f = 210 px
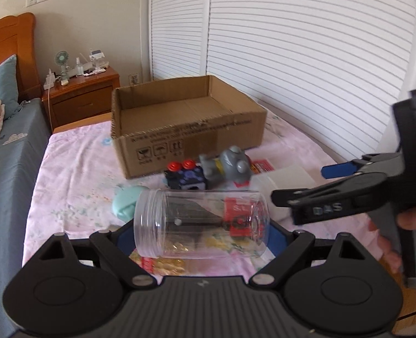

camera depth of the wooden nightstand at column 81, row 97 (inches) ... 36.4
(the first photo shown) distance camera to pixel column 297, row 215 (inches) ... 5.6
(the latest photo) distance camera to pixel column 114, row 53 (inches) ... 47.5
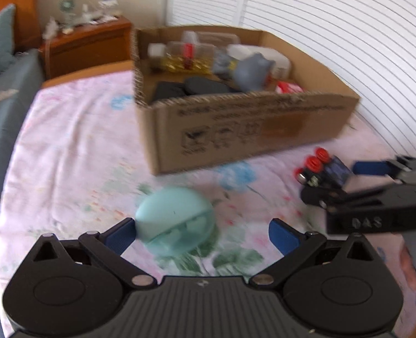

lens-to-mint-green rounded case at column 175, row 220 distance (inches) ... 5.2
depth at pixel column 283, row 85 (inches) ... 9.0
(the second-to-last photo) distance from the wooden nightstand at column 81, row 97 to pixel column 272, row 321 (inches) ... 47.9
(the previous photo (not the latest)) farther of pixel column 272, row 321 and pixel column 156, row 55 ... pixel column 156, row 55
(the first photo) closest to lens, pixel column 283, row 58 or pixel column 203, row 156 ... pixel column 203, row 156
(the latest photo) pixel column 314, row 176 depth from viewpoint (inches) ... 6.8
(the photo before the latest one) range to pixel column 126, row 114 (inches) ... 17.0
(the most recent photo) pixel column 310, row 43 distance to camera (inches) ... 17.3
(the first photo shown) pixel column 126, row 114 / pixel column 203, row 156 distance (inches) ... 10.2
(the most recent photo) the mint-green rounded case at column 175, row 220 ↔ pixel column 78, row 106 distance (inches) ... 8.5
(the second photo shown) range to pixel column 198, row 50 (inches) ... 9.6
